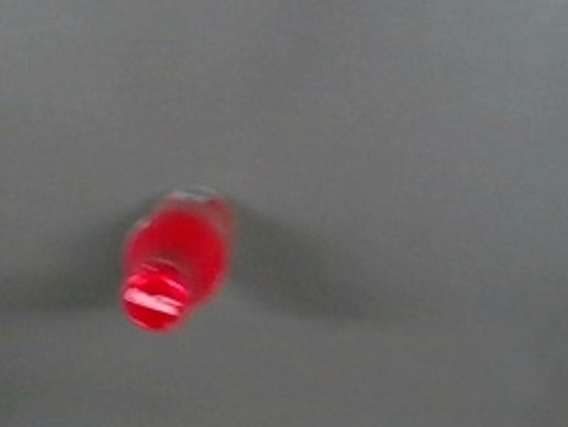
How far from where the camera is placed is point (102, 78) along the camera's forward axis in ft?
1.729

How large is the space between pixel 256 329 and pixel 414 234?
0.392 feet

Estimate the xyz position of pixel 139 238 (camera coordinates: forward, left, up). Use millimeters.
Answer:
(431, 74, -13)

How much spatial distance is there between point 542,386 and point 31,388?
340 mm

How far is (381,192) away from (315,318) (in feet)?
0.302

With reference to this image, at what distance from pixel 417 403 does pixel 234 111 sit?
0.748ft

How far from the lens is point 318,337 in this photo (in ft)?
1.828

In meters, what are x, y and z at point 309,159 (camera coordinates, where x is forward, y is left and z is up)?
(0.540, -0.015, 0.034)

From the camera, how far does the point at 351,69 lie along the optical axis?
1.750 feet

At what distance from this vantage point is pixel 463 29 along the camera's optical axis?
534 mm

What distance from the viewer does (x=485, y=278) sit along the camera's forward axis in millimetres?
557

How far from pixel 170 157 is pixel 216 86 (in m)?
0.053

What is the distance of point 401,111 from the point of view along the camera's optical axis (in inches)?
21.21

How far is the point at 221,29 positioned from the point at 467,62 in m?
0.154

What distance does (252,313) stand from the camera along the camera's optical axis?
553mm

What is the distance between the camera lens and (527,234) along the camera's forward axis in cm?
55.4

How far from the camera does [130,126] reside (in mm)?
532

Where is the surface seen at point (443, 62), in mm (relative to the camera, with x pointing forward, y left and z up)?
(536, -98, 93)
